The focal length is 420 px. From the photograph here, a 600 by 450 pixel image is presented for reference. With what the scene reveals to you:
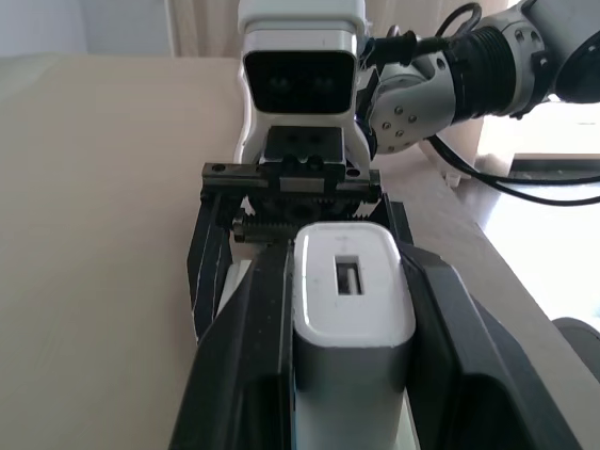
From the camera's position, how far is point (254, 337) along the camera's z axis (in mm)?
66

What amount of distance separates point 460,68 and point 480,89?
18 mm

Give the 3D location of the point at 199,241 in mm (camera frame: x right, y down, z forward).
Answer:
(-42, 7, 177)

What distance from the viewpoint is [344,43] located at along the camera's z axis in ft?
0.483

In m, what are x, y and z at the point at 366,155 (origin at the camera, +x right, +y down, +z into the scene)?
(0.034, -0.036, 0.215)

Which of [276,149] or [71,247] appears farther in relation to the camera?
[71,247]

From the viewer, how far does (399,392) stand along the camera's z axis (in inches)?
3.12

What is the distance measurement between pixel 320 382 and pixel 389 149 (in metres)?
0.232

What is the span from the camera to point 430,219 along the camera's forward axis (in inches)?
10.49

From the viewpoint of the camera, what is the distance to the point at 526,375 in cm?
6.3

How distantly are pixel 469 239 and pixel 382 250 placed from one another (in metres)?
0.177

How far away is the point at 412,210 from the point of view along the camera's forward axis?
10.83 inches

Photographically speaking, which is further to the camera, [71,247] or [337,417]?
[71,247]

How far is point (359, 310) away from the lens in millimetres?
77

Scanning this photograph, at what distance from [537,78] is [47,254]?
304 mm

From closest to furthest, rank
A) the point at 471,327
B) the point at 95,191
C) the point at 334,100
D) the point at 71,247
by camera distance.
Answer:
the point at 471,327
the point at 334,100
the point at 71,247
the point at 95,191

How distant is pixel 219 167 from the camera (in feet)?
0.639

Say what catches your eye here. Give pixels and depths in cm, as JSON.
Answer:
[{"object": "charger", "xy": [354, 285], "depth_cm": 8.4}]
